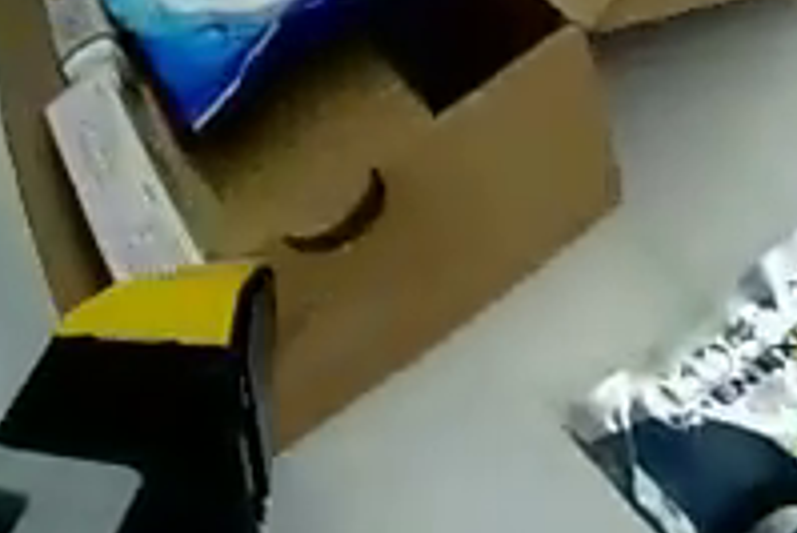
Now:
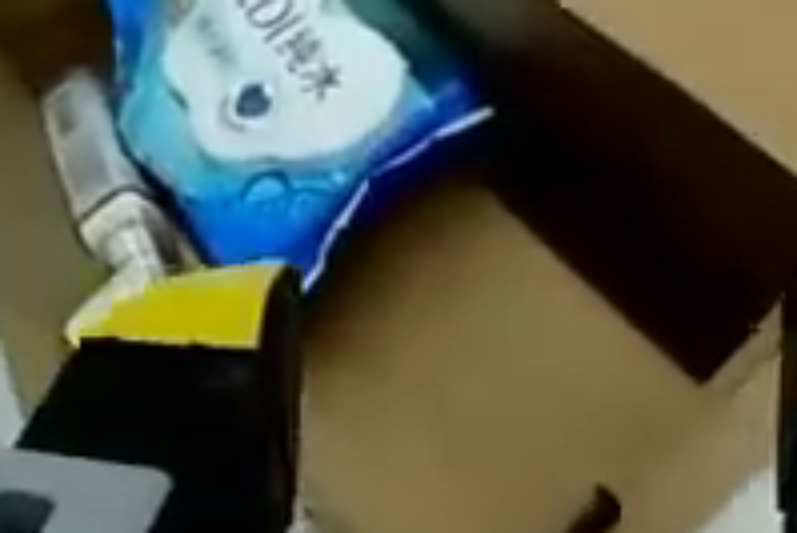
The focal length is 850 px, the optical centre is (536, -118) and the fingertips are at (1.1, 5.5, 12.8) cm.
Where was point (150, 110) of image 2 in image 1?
out of view
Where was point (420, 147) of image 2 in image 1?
[320, 1]
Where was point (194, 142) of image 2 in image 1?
[157, 0]
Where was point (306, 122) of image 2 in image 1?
out of view
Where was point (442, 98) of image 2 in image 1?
out of view
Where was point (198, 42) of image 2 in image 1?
out of view
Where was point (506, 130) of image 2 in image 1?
[391, 1]
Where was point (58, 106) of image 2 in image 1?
out of view
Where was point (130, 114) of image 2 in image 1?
out of view
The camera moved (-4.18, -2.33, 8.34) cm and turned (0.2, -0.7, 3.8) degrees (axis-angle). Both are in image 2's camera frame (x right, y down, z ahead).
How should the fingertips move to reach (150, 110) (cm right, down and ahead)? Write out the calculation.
Same point in image 1: out of view, so can't triangulate
Depth by eye ≈ 27.3 cm
Right of the camera ≈ -13.8 cm
Down from the camera ≈ 8.1 cm
From the fingertips = (right, down, depth) - fingertips = (-13.8, 8.1, 27.3) - (1.1, 5.5, 12.8) = (-14.9, 2.6, 14.5) cm
Between the fingers? no
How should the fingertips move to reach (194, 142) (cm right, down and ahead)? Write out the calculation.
Same point in image 1: (157, 0)
Lens distortion: too large to triangulate
Depth by eye ≈ 25.5 cm
Right of the camera ≈ -11.3 cm
Down from the camera ≈ 8.6 cm
From the fingertips = (right, down, depth) - fingertips = (-11.3, 8.6, 25.5) - (1.1, 5.5, 12.8) = (-12.4, 3.1, 12.7) cm
Between the fingers? no
